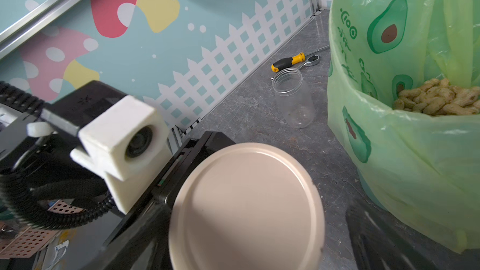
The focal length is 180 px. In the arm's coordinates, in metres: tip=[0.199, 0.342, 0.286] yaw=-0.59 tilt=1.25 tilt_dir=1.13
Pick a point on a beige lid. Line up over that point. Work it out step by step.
Beige lid: at (246, 233)
Where the gripper would land: (255, 219)
Gap right in the picture ~ -0.005 m
Gap up in the picture ~ -0.006 m
Picture right, in the arm's axes = (cos(yaw), sin(yaw)) = (cos(-0.59), sin(-0.59)) = (0.831, -0.556)
Picture up, in the arm's axes = (-sin(yaw), cos(yaw)) = (0.556, 0.831)
Move = gap right * picture right + gap up * picture up = -0.005 * (0.831, -0.556) + (-0.006) * (0.556, 0.831) = (-0.007, -0.002) m
Target = tip + move = (0.199, 0.342) + (-0.007, -0.002) = (0.192, 0.340) m
Length of the move = sqrt((-0.007)**2 + (-0.002)**2) = 0.007 m
Lined up already (within 0.02 m)? 0.007 < 0.02, so yes
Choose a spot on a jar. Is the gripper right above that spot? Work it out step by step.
Jar: at (294, 102)
Where the gripper would land: (255, 219)
Gap right in the picture ~ 0.014 m
Gap up in the picture ~ 0.247 m
Picture right, in the arm's axes = (cos(yaw), sin(yaw)) = (cos(-0.59), sin(-0.59)) = (0.831, -0.556)
Picture up, in the arm's axes = (-sin(yaw), cos(yaw)) = (0.556, 0.831)
Move = gap right * picture right + gap up * picture up = 0.014 * (0.831, -0.556) + 0.247 * (0.556, 0.831) = (0.149, 0.197) m
Target = tip + move = (0.199, 0.342) + (0.149, 0.197) = (0.348, 0.539) m
Length of the move = sqrt(0.149**2 + 0.197**2) = 0.247 m
Lined up (within 0.02 m)? 0.247 >= 0.02, so no
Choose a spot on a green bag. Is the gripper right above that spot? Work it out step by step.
Green bag: at (422, 18)
Where the gripper would land: (255, 219)
Gap right in the picture ~ 0.194 m
Gap up in the picture ~ 0.203 m
Picture right, in the arm's axes = (cos(yaw), sin(yaw)) = (cos(-0.59), sin(-0.59)) = (0.831, -0.556)
Picture up, in the arm's axes = (-sin(yaw), cos(yaw)) = (0.556, 0.831)
Move = gap right * picture right + gap up * picture up = 0.194 * (0.831, -0.556) + 0.203 * (0.556, 0.831) = (0.274, 0.061) m
Target = tip + move = (0.199, 0.342) + (0.274, 0.061) = (0.473, 0.403) m
Length of the move = sqrt(0.274**2 + 0.061**2) = 0.281 m
Lined up (within 0.02 m)? 0.281 >= 0.02, so no
